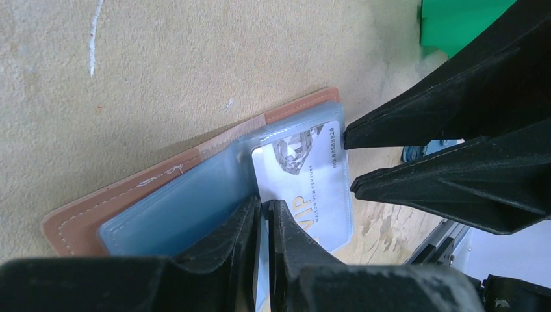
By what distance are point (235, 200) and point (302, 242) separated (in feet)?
0.192

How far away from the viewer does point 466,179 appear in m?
0.123

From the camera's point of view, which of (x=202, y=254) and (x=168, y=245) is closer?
(x=202, y=254)

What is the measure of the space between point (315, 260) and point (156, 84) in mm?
88

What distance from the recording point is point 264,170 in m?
0.139

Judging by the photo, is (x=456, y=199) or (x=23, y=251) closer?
(x=23, y=251)

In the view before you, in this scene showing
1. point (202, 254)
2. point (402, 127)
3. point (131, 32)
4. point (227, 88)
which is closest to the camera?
point (202, 254)

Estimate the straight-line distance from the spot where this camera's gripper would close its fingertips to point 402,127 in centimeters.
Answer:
8.7

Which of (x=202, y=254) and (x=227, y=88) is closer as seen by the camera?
(x=202, y=254)

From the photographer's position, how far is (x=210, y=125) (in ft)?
0.423

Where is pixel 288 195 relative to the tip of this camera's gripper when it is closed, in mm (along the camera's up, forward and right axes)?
(4, 3, 13)

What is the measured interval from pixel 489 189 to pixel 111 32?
0.540ft

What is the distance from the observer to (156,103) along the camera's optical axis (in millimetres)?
110

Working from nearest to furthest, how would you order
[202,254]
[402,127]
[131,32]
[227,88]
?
1. [202,254]
2. [131,32]
3. [227,88]
4. [402,127]

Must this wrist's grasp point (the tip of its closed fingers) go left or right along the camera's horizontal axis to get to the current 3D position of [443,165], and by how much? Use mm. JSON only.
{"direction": "right", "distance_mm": 77}

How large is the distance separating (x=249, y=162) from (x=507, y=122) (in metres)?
0.135

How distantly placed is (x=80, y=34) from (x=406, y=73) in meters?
0.253

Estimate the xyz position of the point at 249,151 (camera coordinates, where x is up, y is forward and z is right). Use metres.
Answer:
(0.004, 0.135, -0.014)

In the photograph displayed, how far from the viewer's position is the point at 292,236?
9.1 centimetres

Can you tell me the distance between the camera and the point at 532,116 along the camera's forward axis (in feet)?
0.429

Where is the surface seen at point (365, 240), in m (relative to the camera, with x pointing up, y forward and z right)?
(-0.080, 0.272, 0.084)

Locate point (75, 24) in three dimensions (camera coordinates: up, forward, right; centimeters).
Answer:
(4.3, 8.8, -6.5)

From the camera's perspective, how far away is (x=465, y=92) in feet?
0.449

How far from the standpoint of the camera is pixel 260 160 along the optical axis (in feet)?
0.448

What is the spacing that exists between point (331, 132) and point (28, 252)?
136 mm

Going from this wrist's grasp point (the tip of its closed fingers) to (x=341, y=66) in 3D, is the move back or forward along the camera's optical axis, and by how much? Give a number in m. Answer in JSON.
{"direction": "forward", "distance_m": 0.040}

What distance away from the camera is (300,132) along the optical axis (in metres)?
0.145
